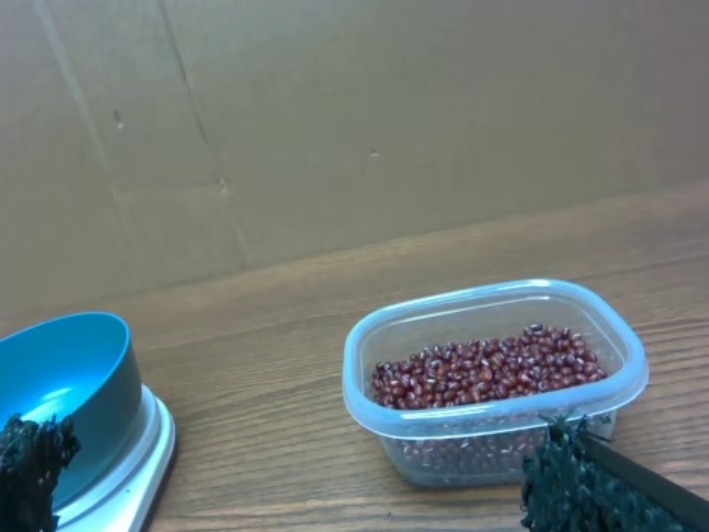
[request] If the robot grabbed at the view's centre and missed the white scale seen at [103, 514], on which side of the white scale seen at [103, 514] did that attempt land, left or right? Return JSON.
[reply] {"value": "right"}
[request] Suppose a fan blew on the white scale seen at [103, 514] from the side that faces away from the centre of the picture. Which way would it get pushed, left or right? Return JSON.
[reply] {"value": "right"}
